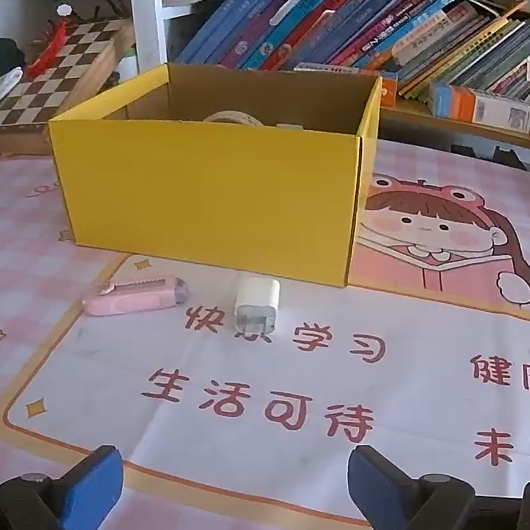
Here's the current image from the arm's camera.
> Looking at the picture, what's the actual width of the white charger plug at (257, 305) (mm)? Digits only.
28
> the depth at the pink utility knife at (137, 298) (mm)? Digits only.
335
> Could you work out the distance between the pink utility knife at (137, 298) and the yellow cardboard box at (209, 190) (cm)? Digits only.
9.1
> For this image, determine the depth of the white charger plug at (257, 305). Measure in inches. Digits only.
12.0
